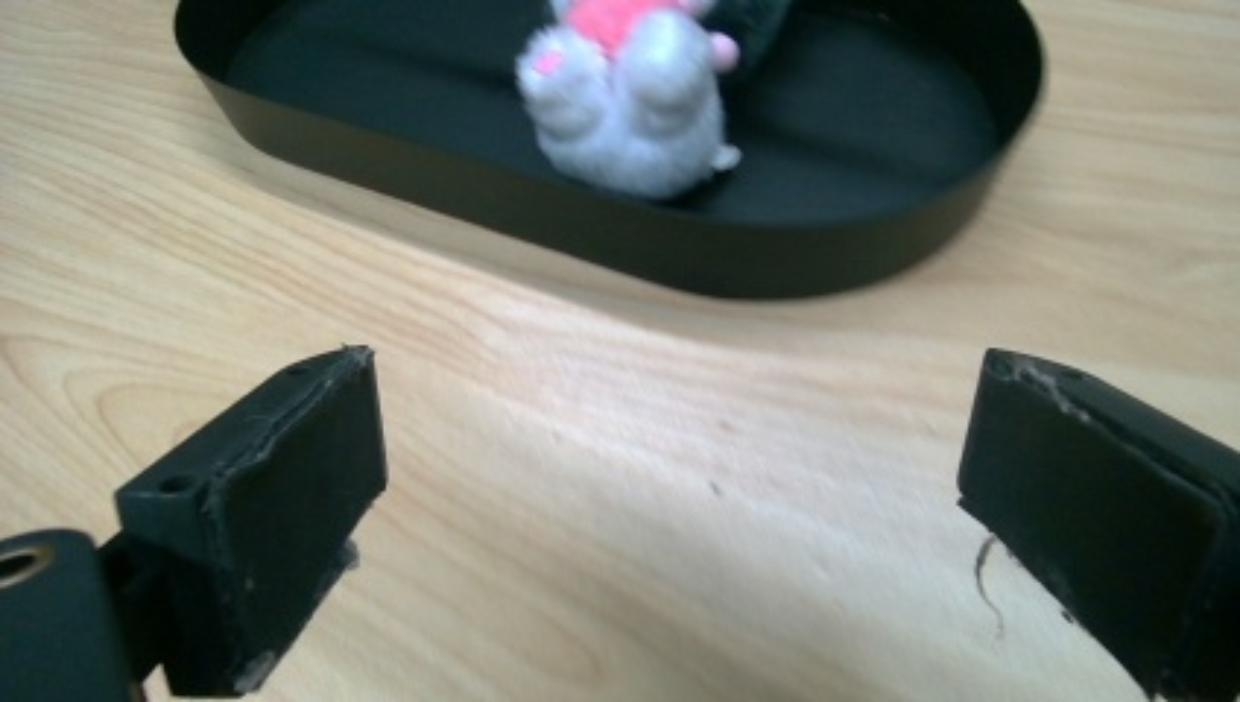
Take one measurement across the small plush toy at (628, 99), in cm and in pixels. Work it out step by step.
True span: about 5.2 cm
Opposite edges: (524, 99), (720, 99)
Span in pixels = 720 - 524 = 196 px
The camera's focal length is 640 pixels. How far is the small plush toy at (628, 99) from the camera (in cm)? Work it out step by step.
Depth = focal length * true span / span in pixels = 640 * 5.2 / 196 = 17.0 cm
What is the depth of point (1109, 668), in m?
0.12
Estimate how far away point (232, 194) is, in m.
0.22
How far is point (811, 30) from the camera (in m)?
0.24
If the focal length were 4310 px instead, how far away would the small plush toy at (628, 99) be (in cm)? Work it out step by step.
Depth = focal length * true span / span in pixels = 4310 * 5.2 / 196 = 114.3 cm
